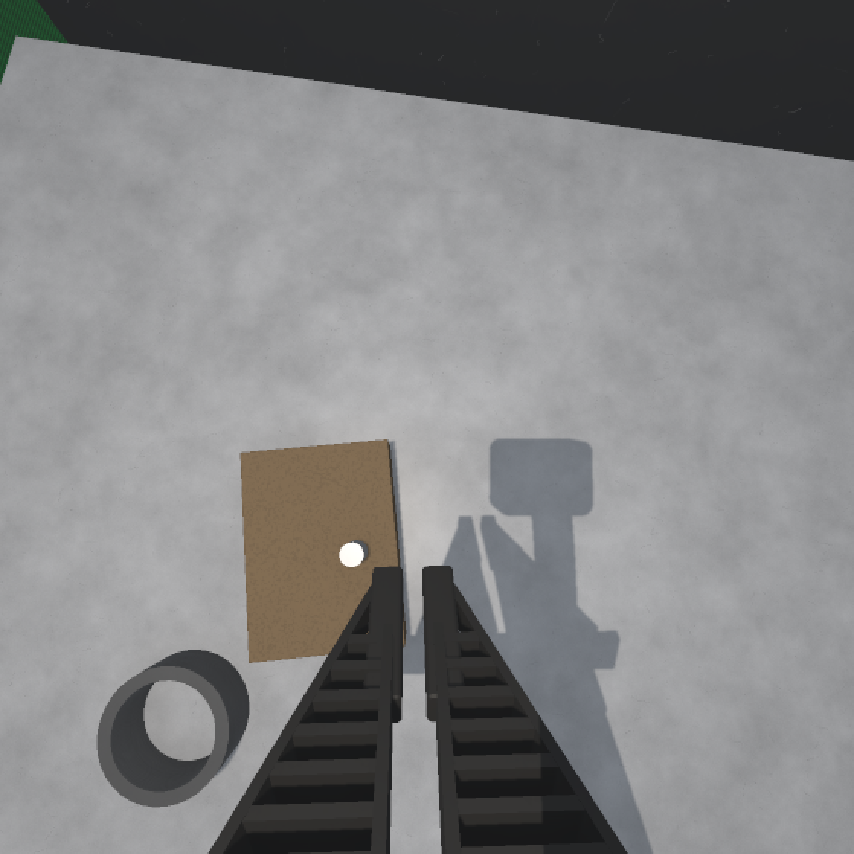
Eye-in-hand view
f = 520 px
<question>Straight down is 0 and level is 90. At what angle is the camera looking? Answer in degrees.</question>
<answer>9°</answer>
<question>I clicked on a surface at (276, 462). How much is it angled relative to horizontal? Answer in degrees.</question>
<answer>0°</answer>
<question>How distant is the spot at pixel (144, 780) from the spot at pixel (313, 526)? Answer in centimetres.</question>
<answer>22 centimetres</answer>
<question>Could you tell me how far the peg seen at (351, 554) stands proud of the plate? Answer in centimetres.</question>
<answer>3 centimetres</answer>
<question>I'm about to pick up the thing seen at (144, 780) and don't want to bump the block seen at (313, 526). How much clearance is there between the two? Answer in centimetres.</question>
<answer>3 centimetres</answer>
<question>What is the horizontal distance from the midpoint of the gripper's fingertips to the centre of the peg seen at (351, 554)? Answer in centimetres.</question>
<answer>5 centimetres</answer>
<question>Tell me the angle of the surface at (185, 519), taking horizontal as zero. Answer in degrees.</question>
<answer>0°</answer>
